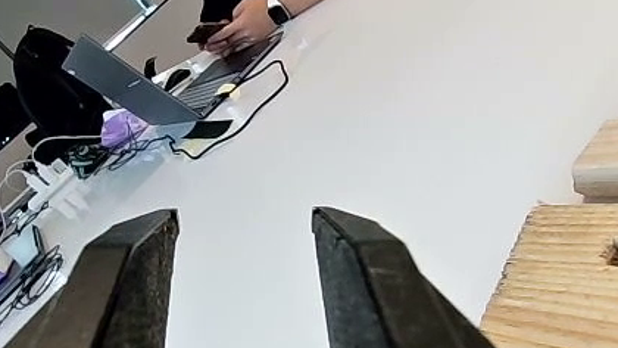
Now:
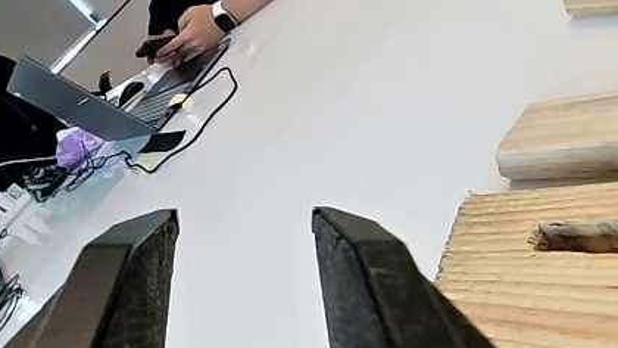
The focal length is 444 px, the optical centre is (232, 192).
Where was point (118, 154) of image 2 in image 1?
[161, 138]
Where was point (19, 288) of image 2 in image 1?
[60, 258]
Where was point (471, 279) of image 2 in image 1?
[537, 288]
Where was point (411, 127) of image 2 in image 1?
[474, 133]
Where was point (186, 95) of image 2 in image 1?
[234, 85]
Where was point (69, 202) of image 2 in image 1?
[110, 181]
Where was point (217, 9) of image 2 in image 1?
[272, 1]
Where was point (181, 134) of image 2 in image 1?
[227, 124]
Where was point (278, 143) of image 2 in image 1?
[329, 139]
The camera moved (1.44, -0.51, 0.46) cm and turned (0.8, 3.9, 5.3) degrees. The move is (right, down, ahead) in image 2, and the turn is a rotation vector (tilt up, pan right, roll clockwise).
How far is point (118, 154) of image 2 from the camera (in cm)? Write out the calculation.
Match in image 1: (161, 138)
Lens distortion: small
With the camera's turn undone = (161, 138) rotated by (-0.8, -3.9, -5.3) degrees = (125, 152)
Parallax in x = 125 - 118 = 7 px, too small to triangulate
Depth by eye ≈ 88.8 cm
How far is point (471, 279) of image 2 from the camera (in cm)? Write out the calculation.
Match in image 1: (537, 288)
Lens distortion: small
With the camera's turn undone = (537, 288) rotated by (-0.8, -3.9, -5.3) degrees = (503, 264)
Parallax in x = 503 - 471 = 32 px
Pixels from centre = 503 - 232 = 271 px
Depth = (focal length × move right - pixels from centre × move ahead) / parallax = (444 × 1.44 - 271 × 0.46) / 32 = (639.36 - 124.66) / 32 = 514.7 / 32 = 16.1 cm
